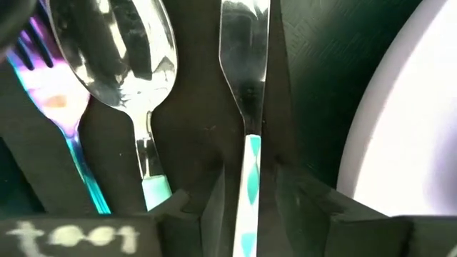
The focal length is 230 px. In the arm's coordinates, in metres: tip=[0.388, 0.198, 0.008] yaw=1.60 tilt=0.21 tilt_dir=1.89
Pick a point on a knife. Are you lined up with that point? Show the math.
Knife: at (245, 64)
Spot straight below the gripper: (251, 171)
Gap right in the picture ≈ -0.005 m
Gap up in the picture ≈ 0.048 m
Picture right, in the arm's axes = (cos(yaw), sin(yaw)) = (cos(1.60), sin(1.60)) = (-0.029, 1.000)
Picture up, in the arm's axes = (-sin(yaw), cos(yaw)) = (-1.000, -0.029)
Move = gap right × picture right + gap up × picture up = -0.005 × (-0.029, 1.000) + 0.048 × (-1.000, -0.029) = (-0.048, -0.006) m
Target = tip + move = (0.388, 0.198) + (-0.048, -0.006) = (0.340, 0.192) m
Length of the move = √((-0.048)² + (-0.006)²) = 0.048 m
Lined up (within 0.02 m)? 0.048 ≥ 0.02, so no
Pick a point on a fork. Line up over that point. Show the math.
Fork: at (49, 107)
Spot straight below the gripper: (251, 171)
Gap right in the picture ≈ -0.082 m
Gap up in the picture ≈ 0.033 m
Picture right, in the arm's axes = (cos(yaw), sin(yaw)) = (cos(1.60), sin(1.60)) = (-0.029, 1.000)
Picture up, in the arm's axes = (-sin(yaw), cos(yaw)) = (-1.000, -0.029)
Move = gap right × picture right + gap up × picture up = -0.082 × (-0.029, 1.000) + 0.033 × (-1.000, -0.029) = (-0.031, -0.083) m
Target = tip + move = (0.388, 0.198) + (-0.031, -0.083) = (0.357, 0.115) m
Length of the move = √((-0.031)² + (-0.083)²) = 0.089 m
Lined up before the move (within 0.02 m)? 0.089 ≥ 0.02, so no
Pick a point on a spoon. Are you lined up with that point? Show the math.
Spoon: at (117, 58)
Spot straight below the gripper: (251, 171)
Gap right in the picture ≈ -0.054 m
Gap up in the picture ≈ 0.052 m
Picture right, in the arm's axes = (cos(yaw), sin(yaw)) = (cos(1.60), sin(1.60)) = (-0.029, 1.000)
Picture up, in the arm's axes = (-sin(yaw), cos(yaw)) = (-1.000, -0.029)
Move = gap right × picture right + gap up × picture up = -0.054 × (-0.029, 1.000) + 0.052 × (-1.000, -0.029) = (-0.050, -0.056) m
Target = tip + move = (0.388, 0.198) + (-0.050, -0.056) = (0.338, 0.142) m
Length of the move = √((-0.050)² + (-0.056)²) = 0.075 m
Lined up (within 0.02 m)? 0.075 ≥ 0.02, so no
